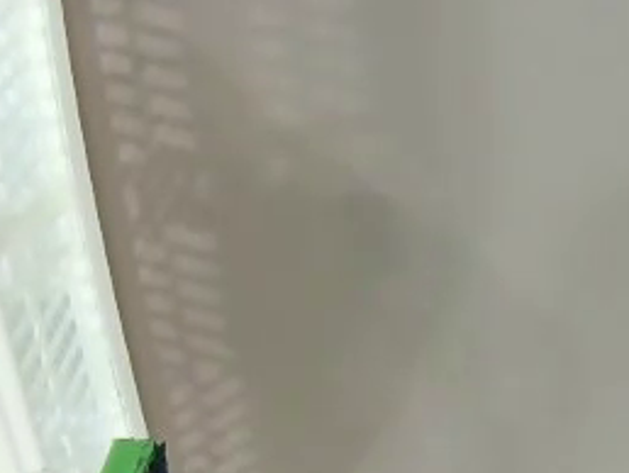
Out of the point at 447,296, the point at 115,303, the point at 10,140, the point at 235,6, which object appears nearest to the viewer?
the point at 10,140

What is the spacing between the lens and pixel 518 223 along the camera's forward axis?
314 millimetres

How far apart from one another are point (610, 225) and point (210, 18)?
0.163 meters

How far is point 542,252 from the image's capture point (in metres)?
0.315

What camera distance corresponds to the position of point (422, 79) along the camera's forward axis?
303 mm

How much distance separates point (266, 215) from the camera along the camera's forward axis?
329 mm

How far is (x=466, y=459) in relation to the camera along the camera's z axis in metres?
0.348

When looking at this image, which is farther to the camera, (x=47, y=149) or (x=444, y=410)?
(x=444, y=410)

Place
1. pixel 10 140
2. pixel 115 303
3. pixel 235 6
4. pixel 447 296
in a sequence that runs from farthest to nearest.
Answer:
pixel 115 303
pixel 447 296
pixel 235 6
pixel 10 140

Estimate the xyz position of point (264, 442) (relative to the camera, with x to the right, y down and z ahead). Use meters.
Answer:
(-0.022, 0.085, 0.361)

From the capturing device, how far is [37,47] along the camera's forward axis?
0.991ft

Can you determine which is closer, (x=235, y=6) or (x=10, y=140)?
(x=10, y=140)

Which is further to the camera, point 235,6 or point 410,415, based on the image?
point 410,415

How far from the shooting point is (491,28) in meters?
0.293

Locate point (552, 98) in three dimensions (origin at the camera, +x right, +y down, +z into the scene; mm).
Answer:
(82, -48, 297)

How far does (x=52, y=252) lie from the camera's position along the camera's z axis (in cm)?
31.0

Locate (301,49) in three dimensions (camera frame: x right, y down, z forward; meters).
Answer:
(-0.005, -0.065, 0.307)

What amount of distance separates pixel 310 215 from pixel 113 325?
0.306ft

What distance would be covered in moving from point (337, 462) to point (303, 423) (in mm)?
22

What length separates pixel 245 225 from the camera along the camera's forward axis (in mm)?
332

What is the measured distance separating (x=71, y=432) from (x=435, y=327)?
5.54 inches

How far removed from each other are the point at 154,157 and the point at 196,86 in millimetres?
32

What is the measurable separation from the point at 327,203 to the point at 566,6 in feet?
0.364
